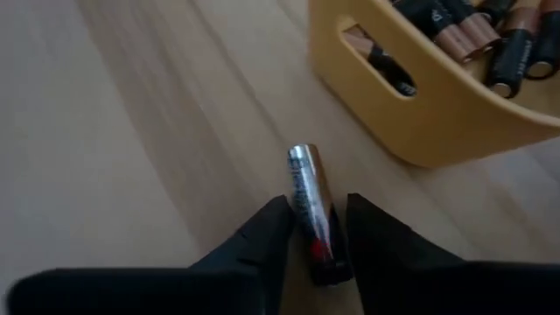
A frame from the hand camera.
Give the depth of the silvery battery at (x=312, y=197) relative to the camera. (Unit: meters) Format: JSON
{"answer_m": 0.10}
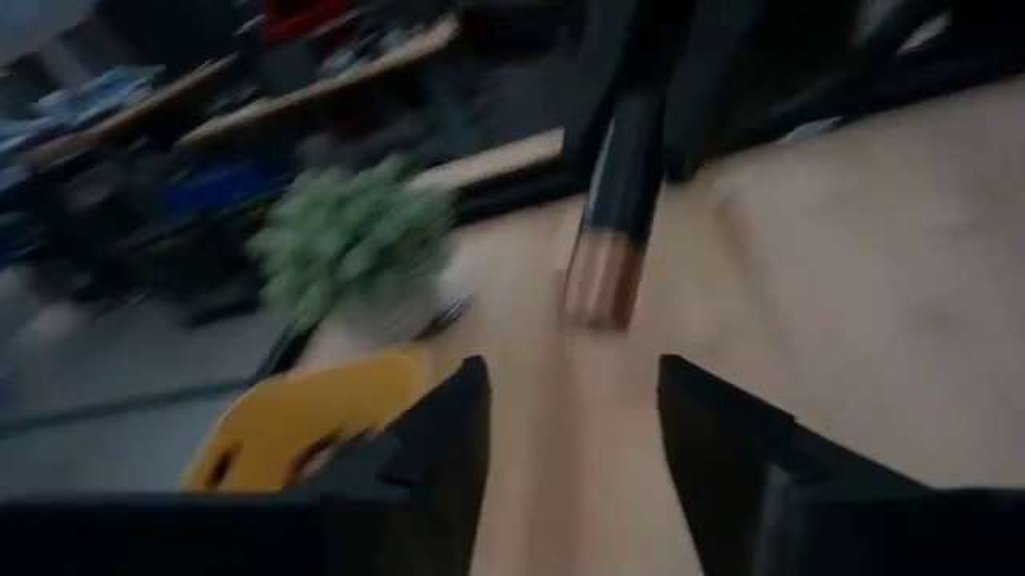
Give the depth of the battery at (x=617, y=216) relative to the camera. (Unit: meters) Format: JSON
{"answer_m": 0.10}
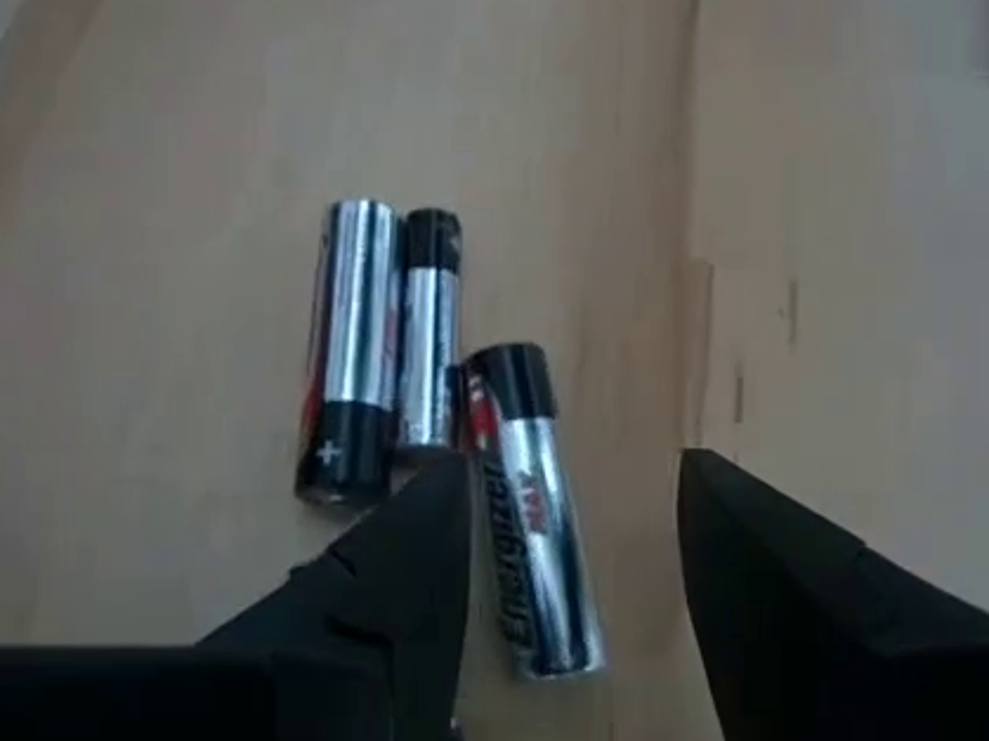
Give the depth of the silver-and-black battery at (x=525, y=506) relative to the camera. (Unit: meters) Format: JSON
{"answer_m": 0.11}
